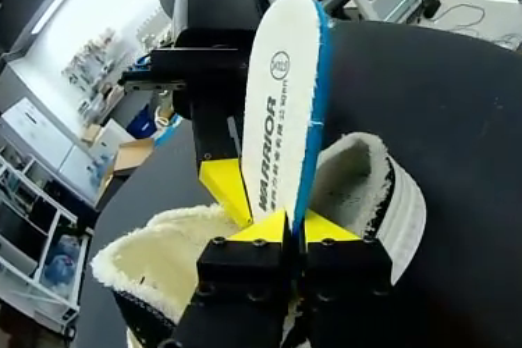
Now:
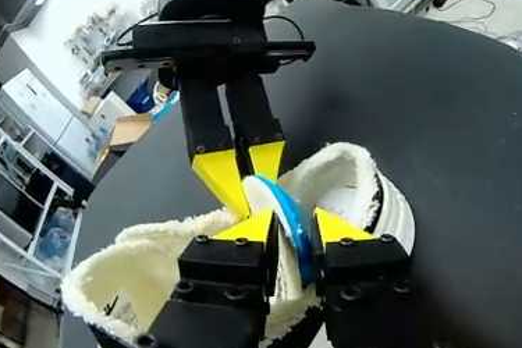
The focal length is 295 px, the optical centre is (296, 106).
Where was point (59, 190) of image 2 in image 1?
[62, 217]
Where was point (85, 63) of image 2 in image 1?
[83, 91]
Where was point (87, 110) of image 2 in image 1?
[87, 138]
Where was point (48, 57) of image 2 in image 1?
[46, 86]
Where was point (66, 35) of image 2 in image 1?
[63, 64]
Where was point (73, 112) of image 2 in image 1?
[73, 140]
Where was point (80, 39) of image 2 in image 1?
[77, 68]
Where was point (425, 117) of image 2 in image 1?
[416, 111]
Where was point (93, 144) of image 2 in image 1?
[95, 171]
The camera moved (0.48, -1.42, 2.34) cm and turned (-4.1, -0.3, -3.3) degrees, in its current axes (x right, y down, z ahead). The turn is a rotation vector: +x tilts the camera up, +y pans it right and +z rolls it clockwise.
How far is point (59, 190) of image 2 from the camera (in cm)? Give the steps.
In image 1: (62, 217)
Lens distortion: too large to triangulate
Estimated depth ≈ 245.6 cm
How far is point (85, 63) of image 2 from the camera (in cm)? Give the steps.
In image 1: (83, 91)
Lens distortion: too large to triangulate
Estimated depth ≈ 387.8 cm
